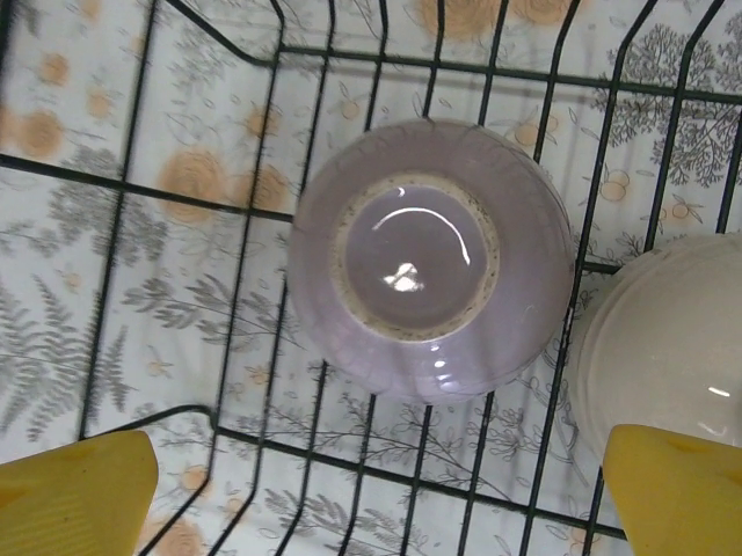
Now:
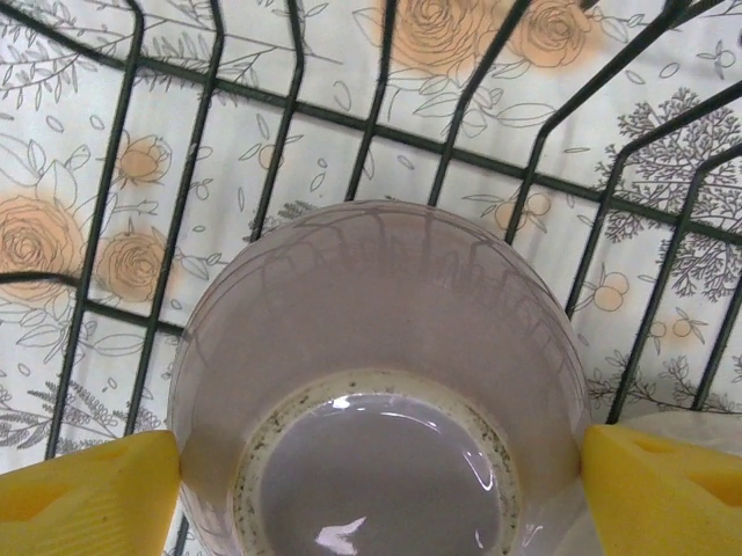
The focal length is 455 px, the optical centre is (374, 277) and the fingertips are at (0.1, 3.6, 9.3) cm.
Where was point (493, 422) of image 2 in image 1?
[473, 193]
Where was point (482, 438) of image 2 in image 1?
[469, 203]
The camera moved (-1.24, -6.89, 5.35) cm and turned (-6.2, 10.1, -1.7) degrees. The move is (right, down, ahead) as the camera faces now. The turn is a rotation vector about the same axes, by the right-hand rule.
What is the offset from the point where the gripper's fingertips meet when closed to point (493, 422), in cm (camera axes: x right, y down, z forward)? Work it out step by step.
Same point in image 1: (473, 193)
Lens distortion: small
With the camera's turn undone = (473, 193) rotated by (6.2, -10.1, 1.7) degrees = (396, 145)
Disparity in y = 145 − 422 = -277 px
Pixels from centre = 145 − 277 = -132 px
Depth = (focal length × move down − pixels from centre × move ahead) ÷ disparity = (455 × (-6.89) − (-132) × 5.35) ÷ (-277) = (-3134.95 − (-706.2)) ÷ (-277) = -2428.75 ÷ (-277) = 8.8 cm
Right of the camera = (x − centre x) × depth ÷ focal length = (493 − 374) × 8.8 ÷ 455 = 2.3 cm
Down from the camera = (y − centre y) × depth ÷ focal length = (422 − 277) × 8.8 ÷ 455 = 2.8 cm
From the fingertips = (right, down, depth) − fingertips = (2.3, 2.8, 8.8) − (0.1, 3.6, 9.3) = (2.2, -0.8, -0.5) cm
Between the fingers? maybe
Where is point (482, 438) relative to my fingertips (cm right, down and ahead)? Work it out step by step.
Same point in image 1: (469, 203)
Lens distortion: small
With the camera's turn undone = (469, 203) rotated by (6.2, -10.1, 1.7) degrees = (392, 155)
Disparity in y = 155 − 438 = -283 px
Pixels from centre = 155 − 277 = -122 px
Depth = (focal length × move down − pixels from centre × move ahead) ÷ disparity = (455 × (-6.89) − (-122) × 5.35) ÷ (-283) = (-3134.95 − (-652.7)) ÷ (-283) = -2482.25 ÷ (-283) = 8.8 cm
Right of the camera = (x − centre x) × depth ÷ focal length = (482 − 374) × 8.8 ÷ 455 = 2.1 cm
Down from the camera = (y − centre y) × depth ÷ focal length = (438 − 277) × 8.8 ÷ 455 = 3.1 cm
From the fingertips = (right, down, depth) − fingertips = (2.1, 3.1, 8.8) − (0.1, 3.6, 9.3) = (2.0, -0.5, -0.5) cm
Between the fingers? yes
